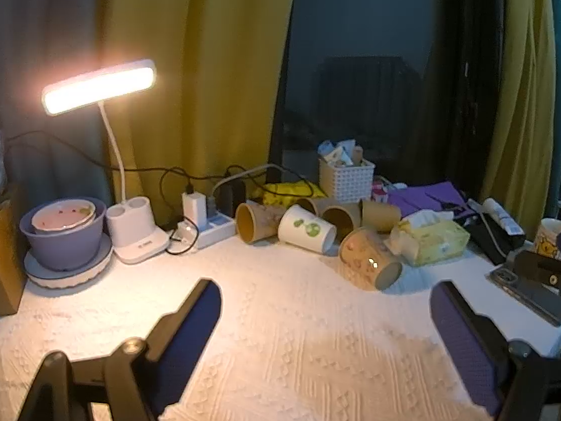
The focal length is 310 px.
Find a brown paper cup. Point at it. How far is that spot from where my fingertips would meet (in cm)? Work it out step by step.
Where the fingertips would meet: at (322, 283), depth ≈ 13.1 cm
Brown paper cup: at (256, 222), depth ≈ 51.7 cm
Forward = object depth - fingertip depth = 51.7 - 13.1 = 38.6 cm
Right of the fingertips ≈ -11.3 cm
Down from the fingertips ≈ -0.3 cm
Total distance = sqrt(forward^2 + right^2 + down^2) = sqrt(38.6^2 + (-11.3)^2 + (-0.3)^2) = 40.2 cm
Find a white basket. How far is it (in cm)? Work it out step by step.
Location: (349, 184)
Edge pixels: (319, 179), (372, 181)
Size in pixels = sqrt((372 - 319)^2 + (181 - 179)^2) = 53 px
Real size ≈ 11.5 cm
Distance from the camera = focal length * real size / size in pixels = 310 * 11.5 / 53 = 67.3 cm
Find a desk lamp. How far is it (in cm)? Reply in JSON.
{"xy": [137, 238], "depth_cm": 46.5}
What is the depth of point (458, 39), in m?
1.000
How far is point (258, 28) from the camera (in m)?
0.473
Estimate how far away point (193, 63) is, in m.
0.456
